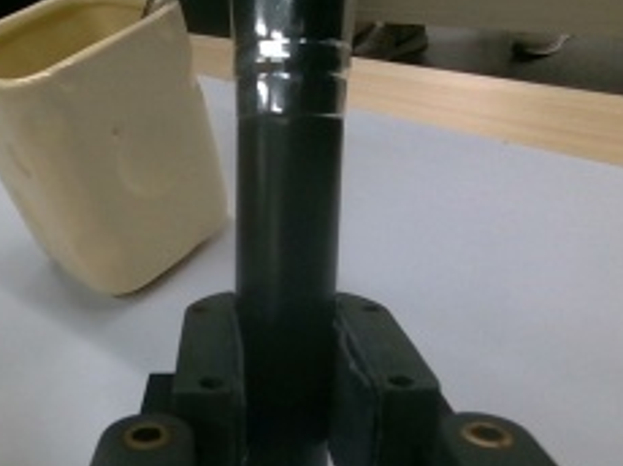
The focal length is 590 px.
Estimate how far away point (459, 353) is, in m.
0.21
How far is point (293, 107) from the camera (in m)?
0.07
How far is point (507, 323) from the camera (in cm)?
21.9
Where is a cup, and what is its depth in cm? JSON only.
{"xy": [71, 85], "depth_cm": 20.3}
